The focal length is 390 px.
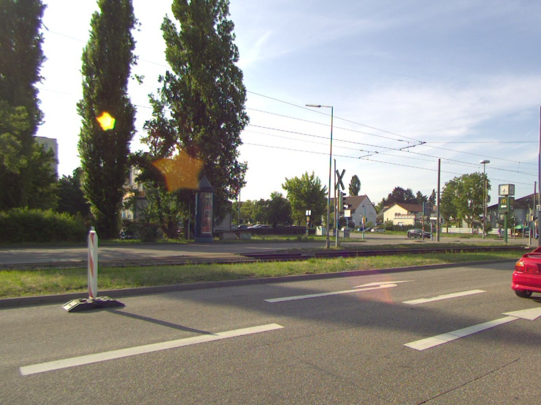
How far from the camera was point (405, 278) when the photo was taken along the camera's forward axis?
9806mm

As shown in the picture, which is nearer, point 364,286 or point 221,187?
point 364,286

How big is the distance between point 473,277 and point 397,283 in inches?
117

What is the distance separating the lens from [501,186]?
36.0 meters

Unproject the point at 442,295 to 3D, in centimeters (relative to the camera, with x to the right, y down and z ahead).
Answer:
(340, 177, 753)

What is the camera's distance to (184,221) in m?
42.4

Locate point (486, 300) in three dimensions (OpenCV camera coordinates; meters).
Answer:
(4.15, 1.81, 7.29)

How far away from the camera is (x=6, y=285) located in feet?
22.7

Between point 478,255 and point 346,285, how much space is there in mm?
9782

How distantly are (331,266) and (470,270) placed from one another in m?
4.76

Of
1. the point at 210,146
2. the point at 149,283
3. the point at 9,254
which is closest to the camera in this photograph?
the point at 149,283

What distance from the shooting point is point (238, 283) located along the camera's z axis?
8.54 metres

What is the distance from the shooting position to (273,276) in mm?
9276

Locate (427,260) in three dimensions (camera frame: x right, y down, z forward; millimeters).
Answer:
(5493, 1948, 13396)

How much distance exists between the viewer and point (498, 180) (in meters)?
36.1

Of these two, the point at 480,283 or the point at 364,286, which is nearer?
the point at 364,286

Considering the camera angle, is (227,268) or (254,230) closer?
(227,268)

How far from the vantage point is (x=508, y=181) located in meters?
35.9

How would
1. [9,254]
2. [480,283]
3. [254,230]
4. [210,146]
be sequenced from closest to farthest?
[480,283] → [9,254] → [210,146] → [254,230]

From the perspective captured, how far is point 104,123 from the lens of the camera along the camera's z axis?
130 feet

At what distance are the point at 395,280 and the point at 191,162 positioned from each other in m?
32.5

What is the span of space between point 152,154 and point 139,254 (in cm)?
2496

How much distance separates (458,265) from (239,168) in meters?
30.8
